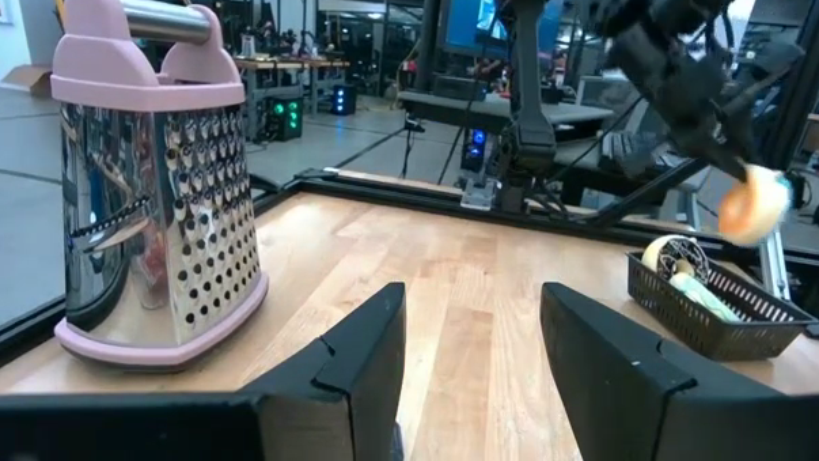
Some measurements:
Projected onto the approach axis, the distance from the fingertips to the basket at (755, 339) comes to 0.26 m.
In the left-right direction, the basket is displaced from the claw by 0.30 m right.
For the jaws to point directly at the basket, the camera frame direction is down.
